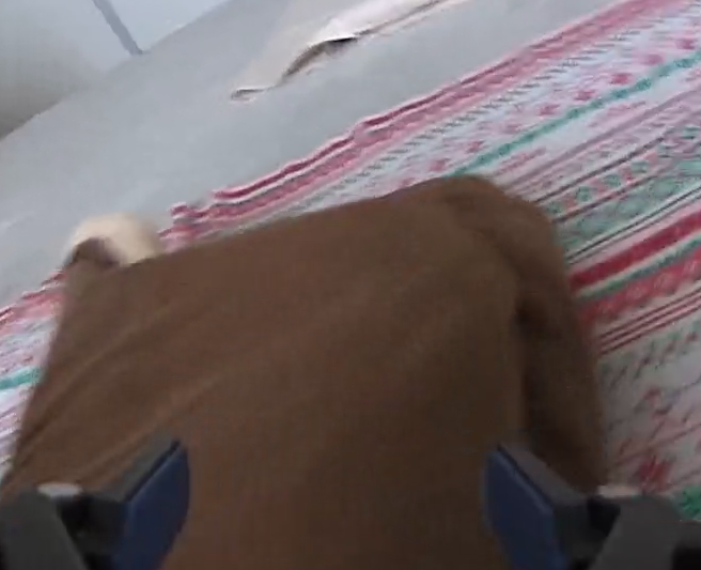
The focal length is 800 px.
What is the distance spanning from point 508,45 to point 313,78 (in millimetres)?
250

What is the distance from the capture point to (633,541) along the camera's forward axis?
0.084 m

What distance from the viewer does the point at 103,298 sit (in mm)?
379

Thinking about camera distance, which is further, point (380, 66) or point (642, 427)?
point (380, 66)

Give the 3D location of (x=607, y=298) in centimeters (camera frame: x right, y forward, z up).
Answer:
(11.8, 35.3, -0.6)

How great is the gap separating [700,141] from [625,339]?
0.478 ft

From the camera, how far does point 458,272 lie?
0.932ft

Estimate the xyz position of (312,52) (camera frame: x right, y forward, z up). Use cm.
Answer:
(-4.2, 86.2, 25.8)

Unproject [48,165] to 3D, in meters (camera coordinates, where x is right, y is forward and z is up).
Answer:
(-0.474, 1.184, 0.188)

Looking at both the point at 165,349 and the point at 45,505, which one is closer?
the point at 45,505

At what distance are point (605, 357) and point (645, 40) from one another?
12.01 inches

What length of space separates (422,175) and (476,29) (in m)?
0.238

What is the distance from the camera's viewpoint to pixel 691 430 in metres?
0.275

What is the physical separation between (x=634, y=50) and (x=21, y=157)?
1.160m

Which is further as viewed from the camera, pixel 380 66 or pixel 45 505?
pixel 380 66

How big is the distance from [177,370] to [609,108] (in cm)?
32.1

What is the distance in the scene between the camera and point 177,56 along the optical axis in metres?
1.291

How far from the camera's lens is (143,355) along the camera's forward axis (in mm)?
329

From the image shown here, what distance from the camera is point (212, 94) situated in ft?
3.240

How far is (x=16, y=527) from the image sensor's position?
86mm

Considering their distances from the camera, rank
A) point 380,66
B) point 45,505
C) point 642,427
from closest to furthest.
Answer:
point 45,505
point 642,427
point 380,66

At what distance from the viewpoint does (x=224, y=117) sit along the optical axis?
884mm

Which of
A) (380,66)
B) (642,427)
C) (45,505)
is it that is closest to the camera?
(45,505)
